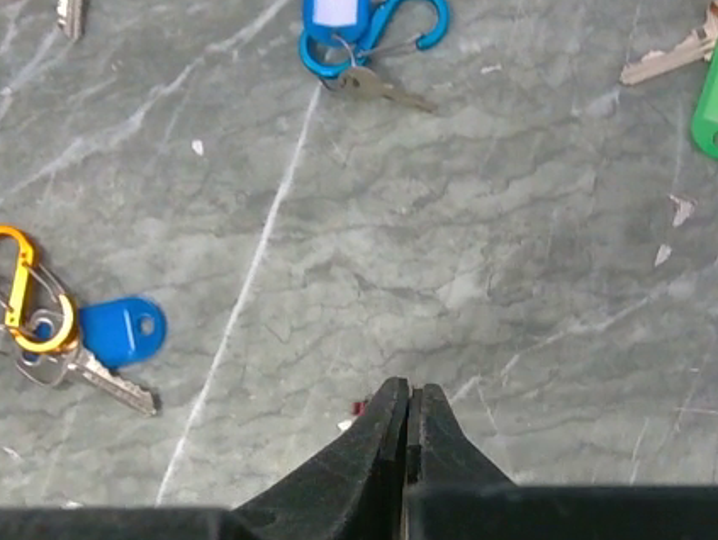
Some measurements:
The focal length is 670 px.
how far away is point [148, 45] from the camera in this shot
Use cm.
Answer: Approximately 24.9 cm.
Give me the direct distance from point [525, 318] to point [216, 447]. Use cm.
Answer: Approximately 11.2 cm.
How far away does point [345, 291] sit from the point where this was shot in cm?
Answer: Approximately 22.5 cm.
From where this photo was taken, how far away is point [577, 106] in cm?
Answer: Approximately 21.9 cm.
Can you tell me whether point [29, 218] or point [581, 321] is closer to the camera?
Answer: Point [581, 321].
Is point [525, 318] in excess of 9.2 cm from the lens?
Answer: Yes.
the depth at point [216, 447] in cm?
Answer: Approximately 22.7 cm.
